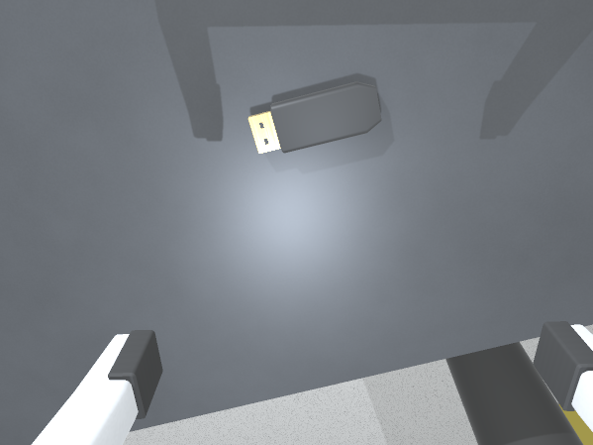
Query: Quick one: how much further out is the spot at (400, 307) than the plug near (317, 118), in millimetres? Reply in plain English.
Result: The distance from the camera to the spot at (400, 307) exceeds that to the plug near (317, 118) by 43 millimetres.
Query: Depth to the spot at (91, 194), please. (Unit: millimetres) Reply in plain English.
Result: The camera's distance to the spot at (91, 194) comes out to 185 millimetres.
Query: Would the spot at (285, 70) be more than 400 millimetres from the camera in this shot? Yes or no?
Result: no
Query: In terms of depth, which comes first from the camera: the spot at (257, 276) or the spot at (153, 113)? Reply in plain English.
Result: In this photo, of the spot at (257, 276) and the spot at (153, 113), the one closer to the camera is the spot at (153, 113).
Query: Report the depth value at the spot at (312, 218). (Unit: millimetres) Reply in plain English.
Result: From the lens, the spot at (312, 218) is about 186 millimetres away.
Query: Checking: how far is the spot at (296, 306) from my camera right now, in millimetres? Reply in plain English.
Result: The spot at (296, 306) appears at a camera distance of 206 millimetres.
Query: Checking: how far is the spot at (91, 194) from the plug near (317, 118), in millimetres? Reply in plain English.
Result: A straight line from the spot at (91, 194) to the plug near (317, 118) would be 99 millimetres long.
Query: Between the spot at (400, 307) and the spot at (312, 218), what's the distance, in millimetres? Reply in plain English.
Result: Measured point to point, the spot at (400, 307) and the spot at (312, 218) are 61 millimetres apart.
